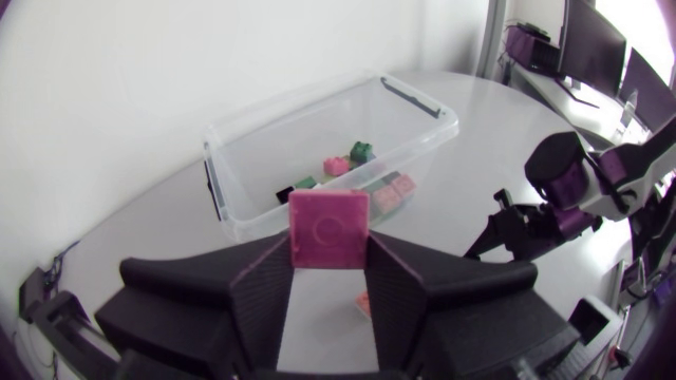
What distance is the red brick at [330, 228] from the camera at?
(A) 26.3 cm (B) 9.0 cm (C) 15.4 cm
(B)
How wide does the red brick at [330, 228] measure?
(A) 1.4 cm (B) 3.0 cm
(B)
